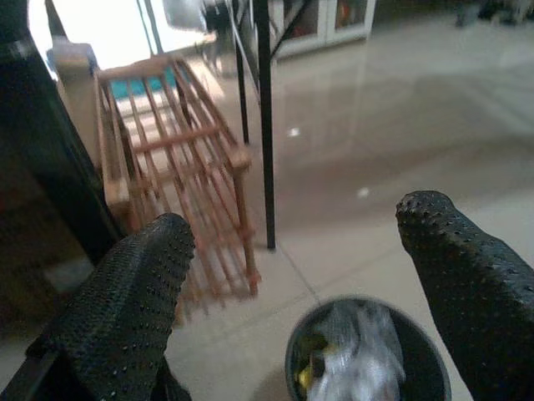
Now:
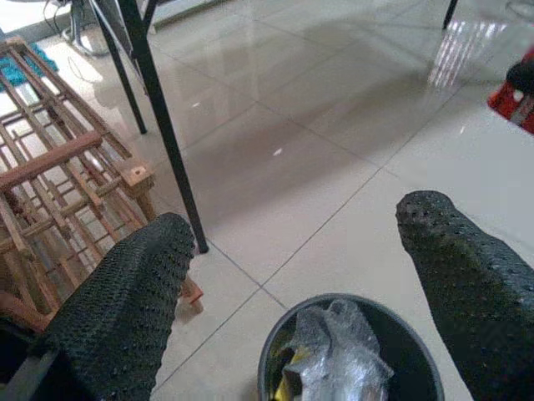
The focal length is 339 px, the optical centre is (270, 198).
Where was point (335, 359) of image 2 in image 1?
[360, 357]
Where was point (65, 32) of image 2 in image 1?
[206, 56]
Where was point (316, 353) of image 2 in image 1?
[343, 347]
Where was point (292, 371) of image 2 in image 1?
[318, 357]
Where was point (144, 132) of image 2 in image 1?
[248, 143]
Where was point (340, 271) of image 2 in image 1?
[390, 300]
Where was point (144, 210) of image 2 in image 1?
[236, 189]
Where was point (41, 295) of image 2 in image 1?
hidden
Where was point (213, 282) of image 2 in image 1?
[272, 276]
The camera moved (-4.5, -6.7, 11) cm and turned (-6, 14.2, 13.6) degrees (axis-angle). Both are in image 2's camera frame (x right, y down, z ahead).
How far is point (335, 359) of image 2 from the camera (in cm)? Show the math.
In image 1: (360, 357)
Lens distortion: small
With the camera's turn undone = (360, 357) rotated by (6, -14.2, -13.6) degrees = (301, 296)
Disparity in y = 296 − 359 = -63 px
Pixels from centre = 296 − 198 = 98 px
Depth = (focal length × move down − pixels from centre × move ahead) ÷ disparity = (339 × (-6.7) − 98 × 11) ÷ (-63) = (-2271.3 − 1078) ÷ (-63) = -3349.3 ÷ (-63) = 53.2 cm
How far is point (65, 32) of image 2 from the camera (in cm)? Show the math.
In image 1: (206, 56)
Lens distortion: small
With the camera's turn undone = (206, 56) rotated by (6, -14.2, -13.6) degrees = (65, 29)
Disparity in y = 29 − 32 = -3 px, too small to triangulate
Depth by eye ≈ 170.7 cm
